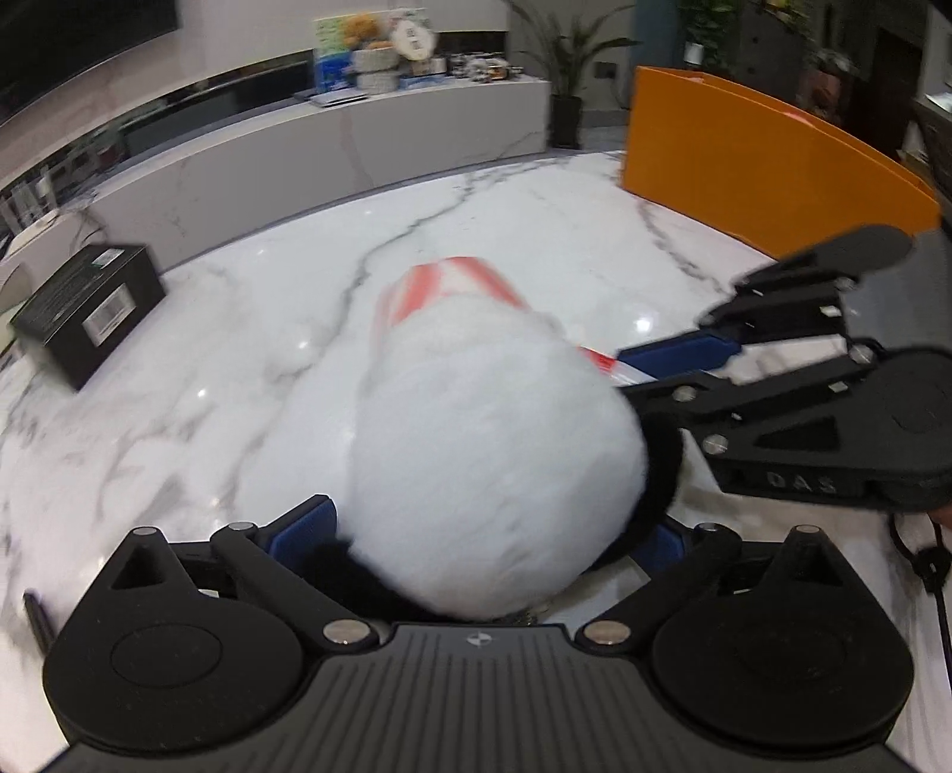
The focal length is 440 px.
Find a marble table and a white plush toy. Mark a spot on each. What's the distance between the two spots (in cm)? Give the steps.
Marble table: pixel (238, 369), depth ≈ 20.6 cm
White plush toy: pixel (494, 470), depth ≈ 9.1 cm
Offset in the image plane ≈ 13.2 cm
Depth offset = 20.6 - 9.1 = 11.5 cm
Distance = √(offset in the image plane² + depth offset²) = √(13.2² + 11.5²) = 17.5 cm
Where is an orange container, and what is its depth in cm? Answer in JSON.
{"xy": [774, 173], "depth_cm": 25.1}
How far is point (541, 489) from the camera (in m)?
0.096
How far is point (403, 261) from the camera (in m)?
0.267
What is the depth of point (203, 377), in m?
0.202
